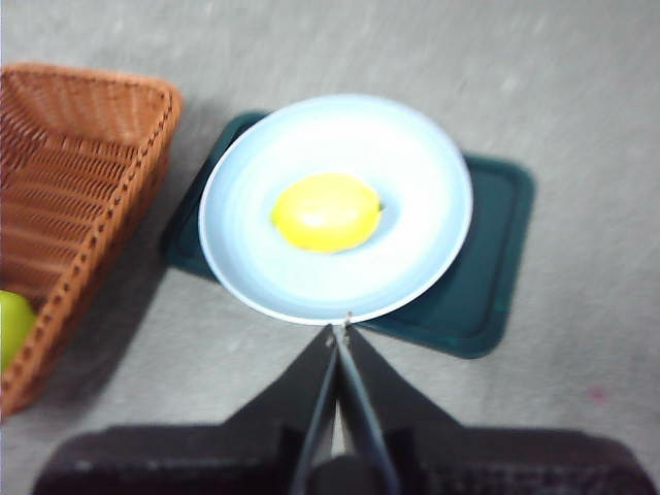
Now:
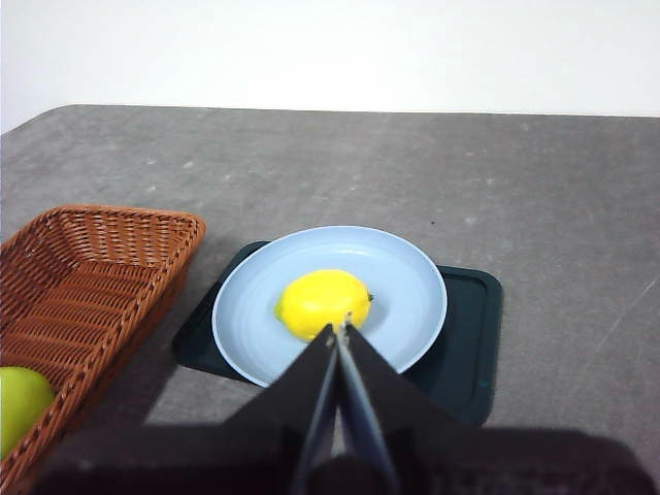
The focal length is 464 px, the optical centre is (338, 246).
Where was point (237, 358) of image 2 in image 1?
[231, 274]
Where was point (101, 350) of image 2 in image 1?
[76, 271]
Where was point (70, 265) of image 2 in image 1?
[35, 138]
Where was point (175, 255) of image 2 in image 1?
[149, 141]
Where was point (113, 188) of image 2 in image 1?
[73, 24]
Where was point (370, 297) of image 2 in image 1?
[381, 206]
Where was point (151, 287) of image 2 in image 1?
[123, 189]
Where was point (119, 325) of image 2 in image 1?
[92, 240]
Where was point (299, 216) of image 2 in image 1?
[298, 71]
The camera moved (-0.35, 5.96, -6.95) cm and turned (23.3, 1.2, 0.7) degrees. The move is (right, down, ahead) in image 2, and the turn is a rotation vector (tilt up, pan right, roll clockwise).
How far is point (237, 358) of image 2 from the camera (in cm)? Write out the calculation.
Match in image 1: (231, 274)
Lens distortion: small
Without the rotation = (231, 274) rotated by (-23.3, -1.2, -0.7) degrees = (209, 482)
Parallax in y = 482 - 358 = 124 px
Pixels from centre = 482 - 246 = 236 px
Depth = (focal length * move down - pixels from centre * move ahead) / parallax = (464 * 5.96 - 236 * (-6.95)) / 124 = (2765.44 - (-1640.2)) / 124 = 4405.64 / 124 = 35.5 cm
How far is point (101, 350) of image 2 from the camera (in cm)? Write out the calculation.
Match in image 1: (76, 271)
Lens distortion: small
Without the rotation = (76, 271) rotated by (-23.3, -1.2, -0.7) degrees = (33, 482)
Parallax in y = 482 - 350 = 132 px
Pixels from centre = 482 - 246 = 236 px
Depth = (focal length * move down - pixels from centre * move ahead) / parallax = (464 * 5.96 - 236 * (-6.95)) / 132 = (2765.44 - (-1640.2)) / 132 = 4405.64 / 132 = 33.4 cm
